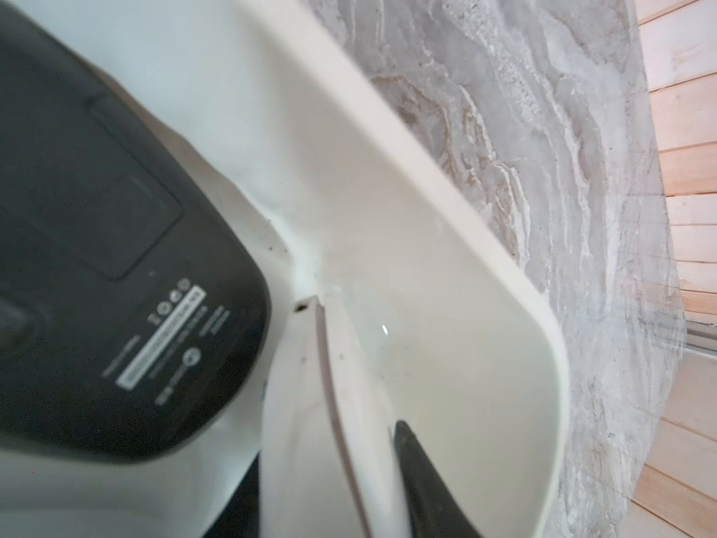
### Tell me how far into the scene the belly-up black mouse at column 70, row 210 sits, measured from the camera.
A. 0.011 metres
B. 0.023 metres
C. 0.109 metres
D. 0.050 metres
D.

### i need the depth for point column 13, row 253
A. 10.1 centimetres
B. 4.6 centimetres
B.

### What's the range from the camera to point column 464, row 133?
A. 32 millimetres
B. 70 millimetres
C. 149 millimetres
C.

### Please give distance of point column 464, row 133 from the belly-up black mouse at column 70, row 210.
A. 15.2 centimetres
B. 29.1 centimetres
A.

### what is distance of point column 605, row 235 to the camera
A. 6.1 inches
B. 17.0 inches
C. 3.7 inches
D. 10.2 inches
D.

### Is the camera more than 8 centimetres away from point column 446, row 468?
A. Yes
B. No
A.

